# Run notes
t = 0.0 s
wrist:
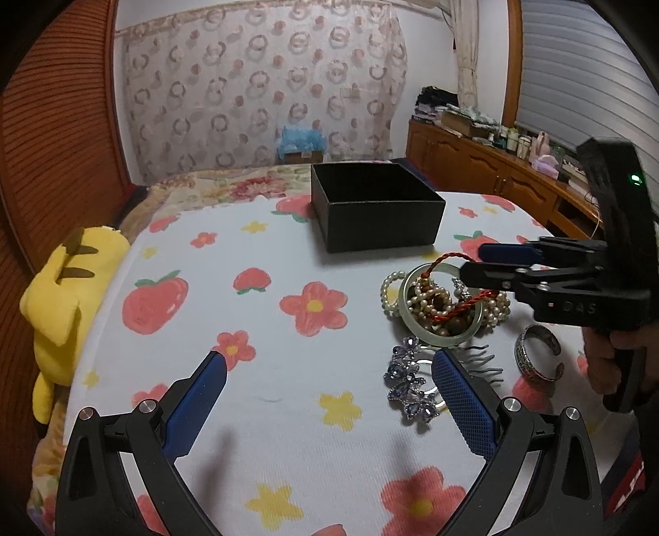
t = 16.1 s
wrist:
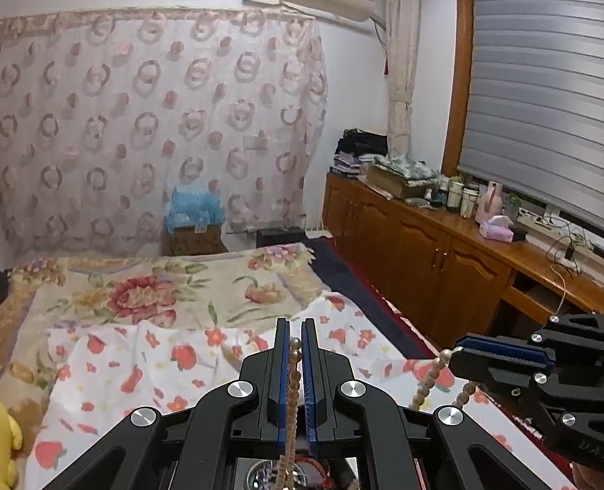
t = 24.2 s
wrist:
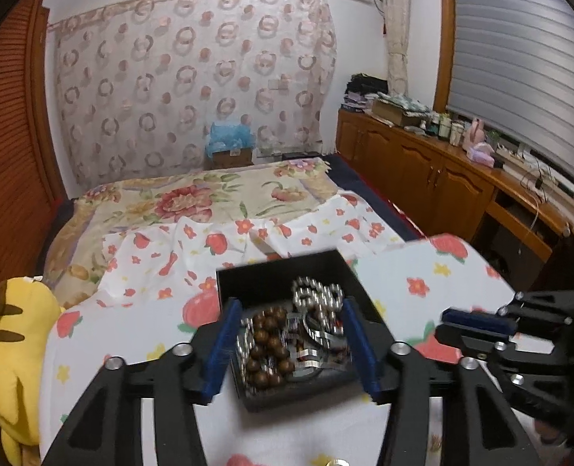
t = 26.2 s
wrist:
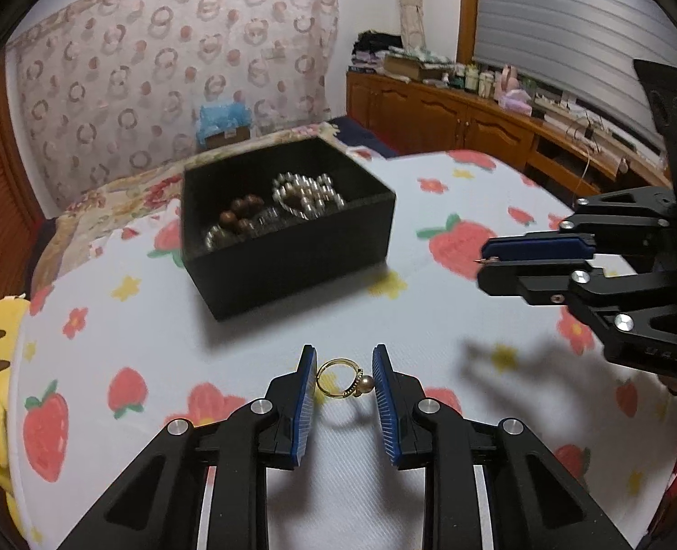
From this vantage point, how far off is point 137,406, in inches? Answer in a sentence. Point 137,406 appears at a camera distance of 4.9 inches.
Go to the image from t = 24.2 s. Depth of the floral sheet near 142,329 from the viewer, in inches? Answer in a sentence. Relative to the camera, the floral sheet near 142,329 sits at a depth of 8.8 inches.
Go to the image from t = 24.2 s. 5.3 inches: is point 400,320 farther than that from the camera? Yep
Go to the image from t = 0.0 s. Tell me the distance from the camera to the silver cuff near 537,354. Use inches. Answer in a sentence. The distance between the lens and the silver cuff near 537,354 is 6.5 inches.
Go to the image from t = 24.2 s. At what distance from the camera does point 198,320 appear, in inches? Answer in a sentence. The camera is separated from point 198,320 by 9.5 inches.
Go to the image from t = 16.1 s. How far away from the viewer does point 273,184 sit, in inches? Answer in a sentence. From the lens, point 273,184 is about 85.0 inches away.
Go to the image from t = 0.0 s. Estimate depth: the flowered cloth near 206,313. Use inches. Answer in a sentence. The distance from the camera to the flowered cloth near 206,313 comes out to 7.9 inches.
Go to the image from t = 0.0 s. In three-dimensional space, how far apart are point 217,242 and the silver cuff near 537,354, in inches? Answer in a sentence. The real-world distance between point 217,242 and the silver cuff near 537,354 is approximately 14.1 inches.
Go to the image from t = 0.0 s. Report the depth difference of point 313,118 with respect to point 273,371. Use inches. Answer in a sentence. Subtracting the depth of point 273,371 from that of point 313,118 gives 63.6 inches.
